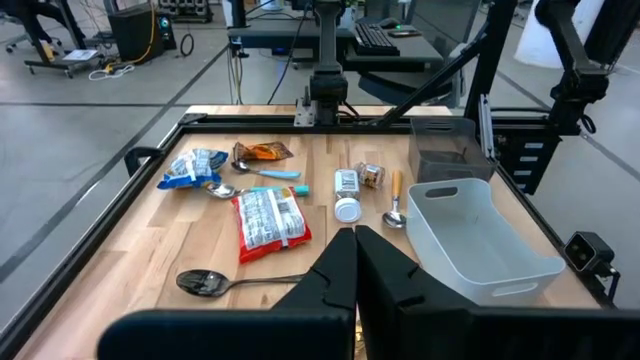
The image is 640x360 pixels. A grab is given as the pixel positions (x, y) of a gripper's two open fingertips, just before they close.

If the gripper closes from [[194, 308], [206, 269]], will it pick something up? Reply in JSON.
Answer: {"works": true}

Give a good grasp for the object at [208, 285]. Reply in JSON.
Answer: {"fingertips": [[174, 288], [231, 287]]}

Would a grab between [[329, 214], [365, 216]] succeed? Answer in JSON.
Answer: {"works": true}

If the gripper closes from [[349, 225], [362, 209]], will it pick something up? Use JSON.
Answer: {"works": true}

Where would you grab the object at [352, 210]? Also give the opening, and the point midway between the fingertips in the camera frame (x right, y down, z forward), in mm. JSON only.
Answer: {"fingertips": [[324, 220], [368, 210]], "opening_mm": 81, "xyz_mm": [41, 55, 551]}

